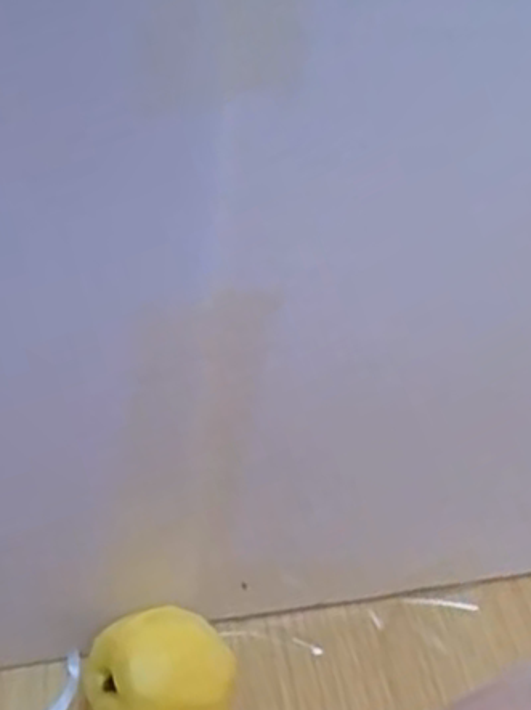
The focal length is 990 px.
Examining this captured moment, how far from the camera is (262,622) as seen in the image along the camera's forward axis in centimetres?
44.1

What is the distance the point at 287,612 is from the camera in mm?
443

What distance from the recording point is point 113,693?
37.5cm

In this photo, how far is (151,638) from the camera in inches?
14.69

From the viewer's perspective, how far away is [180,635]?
0.376 m

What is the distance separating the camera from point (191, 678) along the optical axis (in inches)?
14.47

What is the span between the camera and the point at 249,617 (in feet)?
1.440

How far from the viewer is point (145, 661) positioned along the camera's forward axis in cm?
36.5
